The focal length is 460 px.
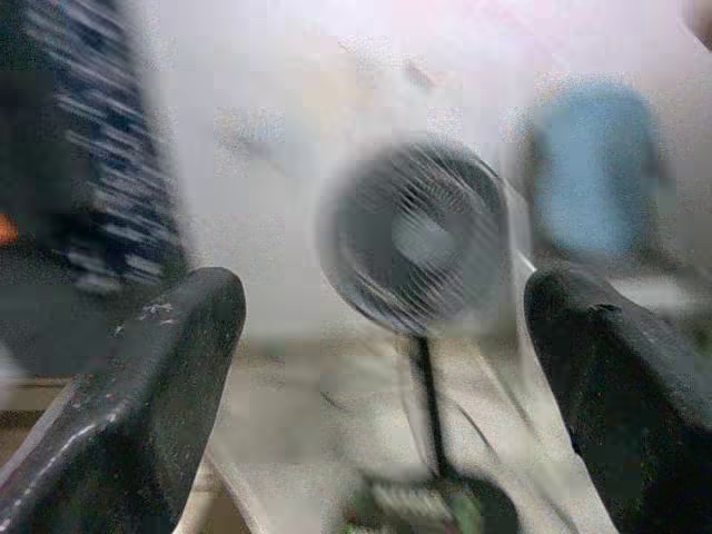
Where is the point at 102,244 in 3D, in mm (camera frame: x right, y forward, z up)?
(-483, 854, 46)

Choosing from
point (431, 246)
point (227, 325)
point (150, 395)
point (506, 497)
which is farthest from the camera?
point (506, 497)

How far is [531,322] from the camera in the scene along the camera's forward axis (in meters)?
0.100

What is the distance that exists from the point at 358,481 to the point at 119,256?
2.044 feet

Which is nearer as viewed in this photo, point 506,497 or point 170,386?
point 170,386

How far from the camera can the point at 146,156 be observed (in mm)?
1013

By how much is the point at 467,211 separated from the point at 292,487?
736 millimetres

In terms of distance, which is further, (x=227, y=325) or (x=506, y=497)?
(x=506, y=497)

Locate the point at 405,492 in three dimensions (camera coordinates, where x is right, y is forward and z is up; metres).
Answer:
(0.086, 0.819, -0.407)

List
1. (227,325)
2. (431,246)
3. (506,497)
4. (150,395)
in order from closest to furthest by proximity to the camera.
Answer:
(150,395) → (227,325) → (431,246) → (506,497)

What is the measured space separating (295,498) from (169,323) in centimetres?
101.4

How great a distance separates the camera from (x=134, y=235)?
0.876m

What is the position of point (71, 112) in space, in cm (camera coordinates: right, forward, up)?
(-51.7, 81.3, 28.1)

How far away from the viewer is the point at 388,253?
596 mm

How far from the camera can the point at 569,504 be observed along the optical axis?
0.899 meters

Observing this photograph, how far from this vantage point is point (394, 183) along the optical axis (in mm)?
576

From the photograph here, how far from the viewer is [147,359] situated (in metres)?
0.063

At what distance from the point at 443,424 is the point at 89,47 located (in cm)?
98.9

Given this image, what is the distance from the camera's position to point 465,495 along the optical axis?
0.793 metres

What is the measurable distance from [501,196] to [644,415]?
547mm

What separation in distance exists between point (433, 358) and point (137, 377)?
74.9 cm

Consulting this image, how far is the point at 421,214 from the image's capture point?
583 millimetres

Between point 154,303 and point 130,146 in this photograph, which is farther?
point 130,146
